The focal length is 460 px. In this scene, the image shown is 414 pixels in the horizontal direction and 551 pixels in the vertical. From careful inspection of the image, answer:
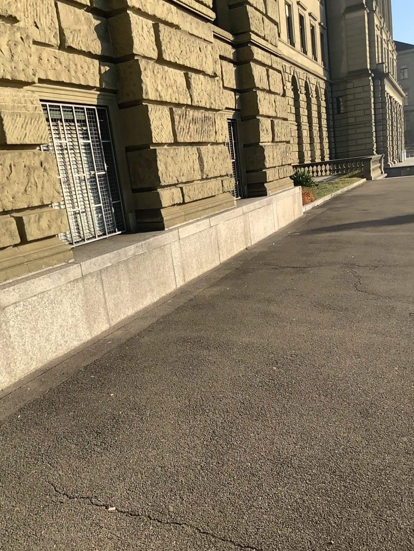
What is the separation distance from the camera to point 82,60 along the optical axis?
4941 millimetres

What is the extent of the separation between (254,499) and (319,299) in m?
2.89

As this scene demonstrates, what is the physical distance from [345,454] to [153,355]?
183 cm

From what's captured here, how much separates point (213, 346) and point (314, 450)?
61.1 inches

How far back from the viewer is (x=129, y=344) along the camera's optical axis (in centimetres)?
397

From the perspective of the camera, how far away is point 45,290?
3.72 m

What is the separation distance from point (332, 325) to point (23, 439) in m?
2.56

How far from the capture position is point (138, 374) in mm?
3389

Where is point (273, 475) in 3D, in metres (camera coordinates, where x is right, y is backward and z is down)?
(0.32, -2.20, 0.99)

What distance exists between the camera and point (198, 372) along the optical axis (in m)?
3.35

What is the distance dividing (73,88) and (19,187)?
149cm

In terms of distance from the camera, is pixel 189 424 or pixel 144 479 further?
pixel 189 424

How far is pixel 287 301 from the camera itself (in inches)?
187

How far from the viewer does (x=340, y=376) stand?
10.1 ft

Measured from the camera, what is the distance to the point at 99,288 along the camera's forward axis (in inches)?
170

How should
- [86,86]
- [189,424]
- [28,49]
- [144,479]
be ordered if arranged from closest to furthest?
1. [144,479]
2. [189,424]
3. [28,49]
4. [86,86]

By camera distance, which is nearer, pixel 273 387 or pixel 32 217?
pixel 273 387

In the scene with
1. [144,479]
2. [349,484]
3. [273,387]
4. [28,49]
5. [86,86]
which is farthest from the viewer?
[86,86]

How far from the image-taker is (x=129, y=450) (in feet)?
8.18

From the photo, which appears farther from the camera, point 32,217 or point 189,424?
point 32,217

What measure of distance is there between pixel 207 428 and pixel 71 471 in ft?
2.49

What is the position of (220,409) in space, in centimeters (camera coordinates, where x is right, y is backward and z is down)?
(9, -282, 86)

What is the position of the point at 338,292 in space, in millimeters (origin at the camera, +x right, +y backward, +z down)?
(1387, -4816, 244)
